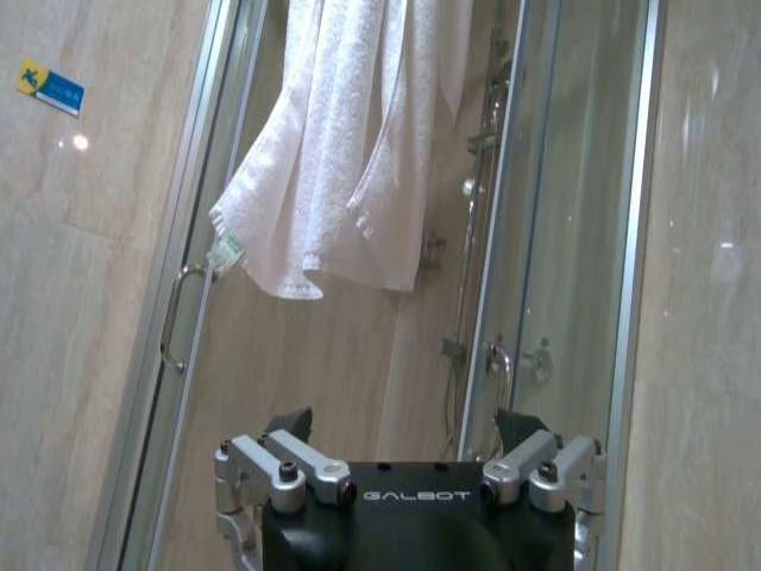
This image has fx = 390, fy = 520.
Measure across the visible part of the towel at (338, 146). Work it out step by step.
Physical size ≈ 25.0 cm
Opposite edges: (259, 135), (430, 159)
Size in pixels = √((430 - 259)² + (159 - 135)²) = 173 px
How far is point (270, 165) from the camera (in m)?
0.560
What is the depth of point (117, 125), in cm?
103.5
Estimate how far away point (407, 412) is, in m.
1.433
